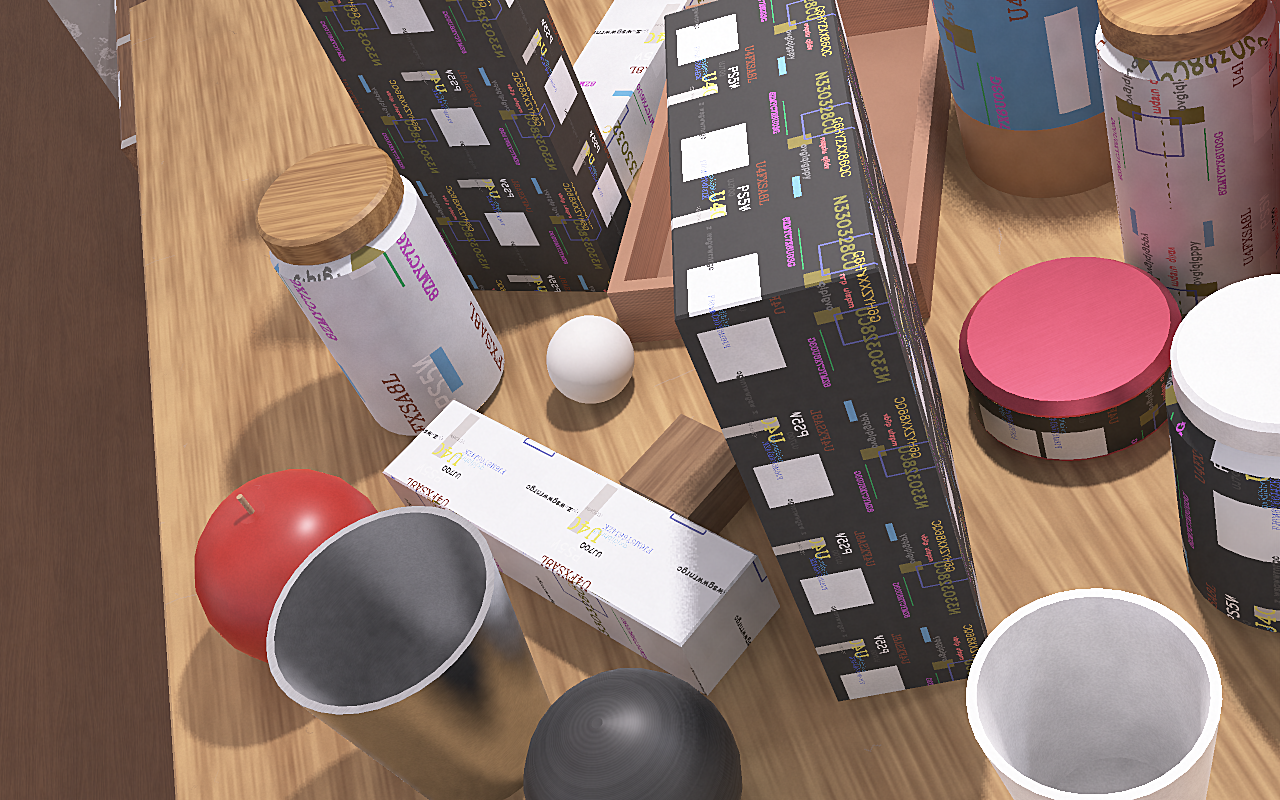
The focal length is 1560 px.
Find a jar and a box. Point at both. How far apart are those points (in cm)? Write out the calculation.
Jar: at (379, 286), depth ≈ 66.4 cm
Box: at (592, 545), depth ≈ 61.0 cm
Gap in the image plane ≈ 14.0 cm
Depth gap = 66.4 − 61.0 = 5.4 cm
Distance = √(gap in the image plane² + depth gap²) = √(14.0² + 5.4²) = 15.0 cm
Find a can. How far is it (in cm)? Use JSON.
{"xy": [1070, 357], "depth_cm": 59.8}
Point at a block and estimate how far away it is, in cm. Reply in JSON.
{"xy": [690, 475], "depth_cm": 63.6}
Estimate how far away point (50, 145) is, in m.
2.58
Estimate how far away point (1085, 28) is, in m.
0.65
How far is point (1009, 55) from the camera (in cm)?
65.6
